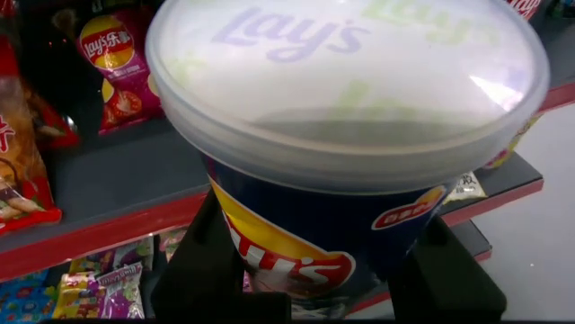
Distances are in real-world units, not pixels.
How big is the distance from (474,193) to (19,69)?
102.2cm

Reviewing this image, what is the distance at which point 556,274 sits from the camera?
1.23 m

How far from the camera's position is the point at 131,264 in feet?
2.44

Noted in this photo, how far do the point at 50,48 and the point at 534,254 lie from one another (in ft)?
5.74

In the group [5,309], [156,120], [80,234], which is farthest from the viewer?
[5,309]

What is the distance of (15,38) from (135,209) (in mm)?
333

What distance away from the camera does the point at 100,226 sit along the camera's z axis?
37.3 centimetres

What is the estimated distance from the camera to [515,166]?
36.01 inches

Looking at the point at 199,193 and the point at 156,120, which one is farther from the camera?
the point at 156,120

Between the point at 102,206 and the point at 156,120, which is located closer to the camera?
the point at 102,206

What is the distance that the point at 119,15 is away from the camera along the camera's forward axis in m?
0.44

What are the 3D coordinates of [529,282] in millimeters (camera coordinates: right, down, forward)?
(976, 462, 1204)

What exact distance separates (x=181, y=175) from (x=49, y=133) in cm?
24.7

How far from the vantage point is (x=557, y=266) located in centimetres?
124.2

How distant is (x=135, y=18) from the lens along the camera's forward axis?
1.453 ft

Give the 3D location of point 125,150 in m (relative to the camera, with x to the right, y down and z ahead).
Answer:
(-0.262, -0.029, 0.455)

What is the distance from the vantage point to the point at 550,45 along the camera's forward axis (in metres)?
0.55

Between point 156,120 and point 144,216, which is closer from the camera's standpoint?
point 144,216

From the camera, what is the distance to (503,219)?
135.9 centimetres

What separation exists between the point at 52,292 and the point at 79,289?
0.08m

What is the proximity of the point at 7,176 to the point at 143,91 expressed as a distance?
0.666 ft

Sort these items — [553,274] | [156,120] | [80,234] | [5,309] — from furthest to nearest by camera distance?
[553,274] > [5,309] > [156,120] > [80,234]

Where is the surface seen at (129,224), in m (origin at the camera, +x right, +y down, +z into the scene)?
(-0.212, 0.073, 0.379)
